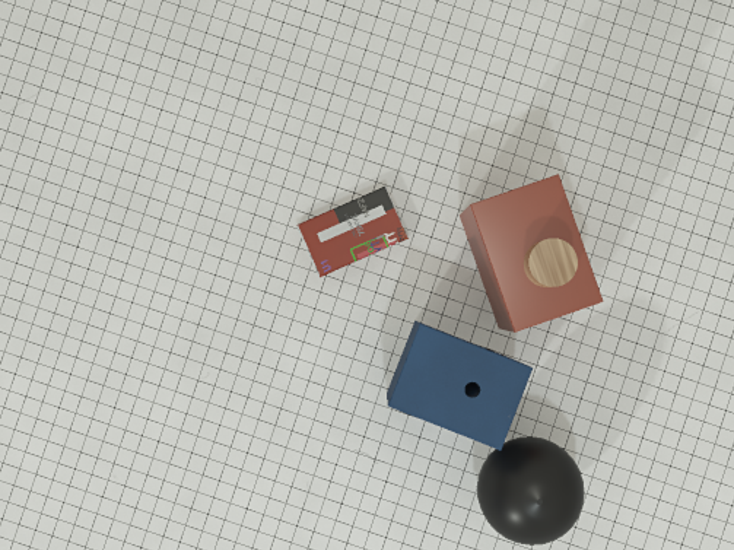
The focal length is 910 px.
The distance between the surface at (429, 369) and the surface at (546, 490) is 3 inches.
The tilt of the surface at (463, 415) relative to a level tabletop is 0 deg.
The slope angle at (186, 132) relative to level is 0 deg.
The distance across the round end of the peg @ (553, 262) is 1 inch.
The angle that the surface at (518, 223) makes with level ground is 0 deg.
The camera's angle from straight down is 2 deg.
